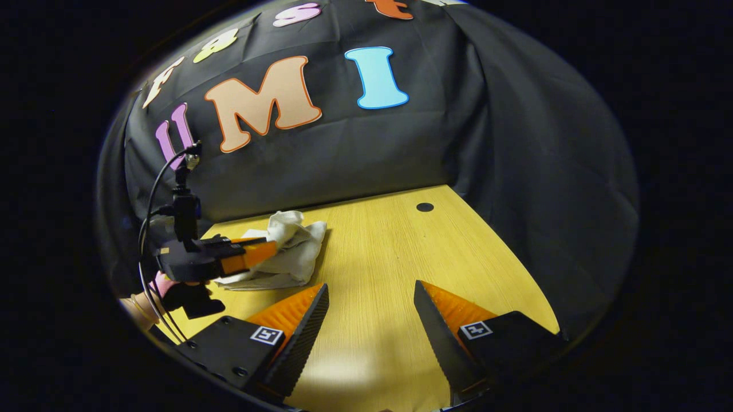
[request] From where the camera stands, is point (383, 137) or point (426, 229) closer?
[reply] point (426, 229)
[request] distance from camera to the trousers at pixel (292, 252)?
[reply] 395 mm
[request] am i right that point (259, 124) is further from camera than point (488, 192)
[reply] nope
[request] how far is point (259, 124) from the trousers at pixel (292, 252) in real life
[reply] 432 mm
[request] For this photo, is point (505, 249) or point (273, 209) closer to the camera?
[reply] point (505, 249)
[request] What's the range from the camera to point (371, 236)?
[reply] 440 mm
